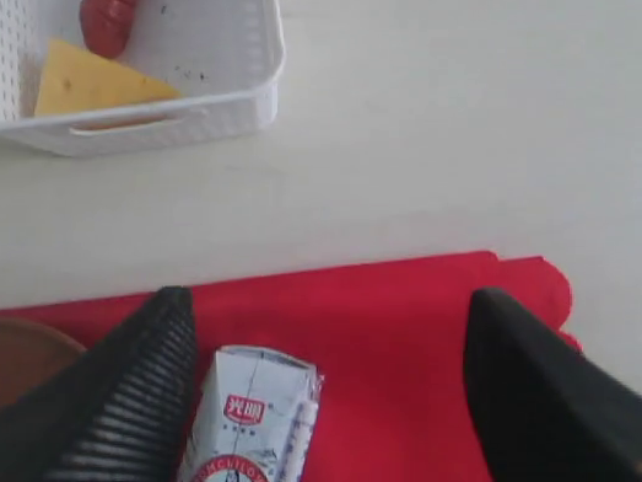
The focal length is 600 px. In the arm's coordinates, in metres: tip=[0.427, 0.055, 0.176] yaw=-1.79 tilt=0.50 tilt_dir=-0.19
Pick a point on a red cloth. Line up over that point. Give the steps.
Red cloth: pixel (381, 327)
Where the gripper would land: (328, 284)
Gap right in the image ≈ 0.027 m
Gap up in the image ≈ -0.021 m
Image right, in the arm's axes = (cos(yaw), sin(yaw)) = (cos(-1.79), sin(-1.79)) = (-0.217, -0.976)
Image up, in the arm's axes = (-sin(yaw), cos(yaw)) = (0.976, -0.217)
Move = gap right * image right + gap up * image up = 0.027 * (-0.217, -0.976) + (-0.021) * (0.976, -0.217) = (-0.026, -0.022) m
Target = tip + move = (0.427, 0.055) + (-0.026, -0.022) = (0.401, 0.033) m
Length of the move = sqrt((-0.026)^2 + (-0.022)^2) = 0.034 m
Lined up already (within 0.02 m)? 0.034 >= 0.02, so no
